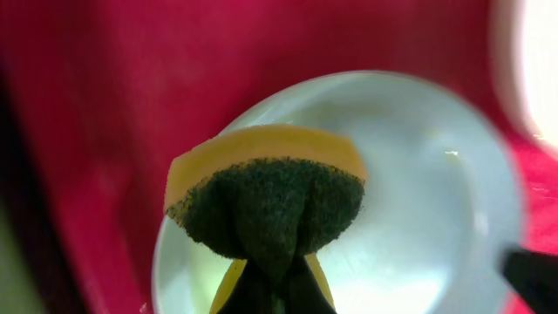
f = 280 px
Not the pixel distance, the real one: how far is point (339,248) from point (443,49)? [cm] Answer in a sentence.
The distance from point (339,248) to point (443,49) is 12.2 cm.
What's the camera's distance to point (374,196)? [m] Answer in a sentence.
Relative to the camera, point (374,196) sits at a depth of 0.154 m.
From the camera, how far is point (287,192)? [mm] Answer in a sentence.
Point (287,192) appears at a camera distance of 73 mm.
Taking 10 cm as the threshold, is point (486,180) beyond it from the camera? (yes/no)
yes
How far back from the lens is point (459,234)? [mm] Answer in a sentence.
In this image, the depth of point (459,234) is roughly 169 mm.
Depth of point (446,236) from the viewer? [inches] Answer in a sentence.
The distance between the lens and point (446,236) is 6.6 in.
